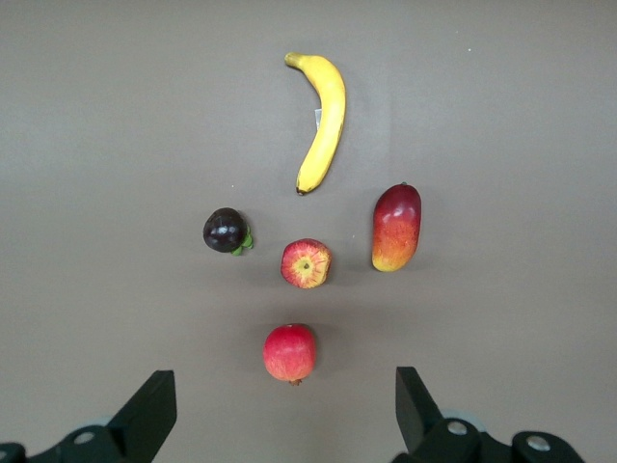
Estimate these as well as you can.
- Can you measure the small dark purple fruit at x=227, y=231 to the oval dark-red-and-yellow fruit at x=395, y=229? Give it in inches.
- 8.8 inches
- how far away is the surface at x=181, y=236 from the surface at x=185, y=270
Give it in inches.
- 2.1 inches
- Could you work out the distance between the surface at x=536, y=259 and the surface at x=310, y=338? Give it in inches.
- 13.5 inches
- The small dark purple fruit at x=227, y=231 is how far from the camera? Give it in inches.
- 19.7 inches
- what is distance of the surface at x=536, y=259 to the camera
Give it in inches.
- 21.0 inches
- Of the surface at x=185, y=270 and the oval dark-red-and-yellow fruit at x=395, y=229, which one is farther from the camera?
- the surface at x=185, y=270
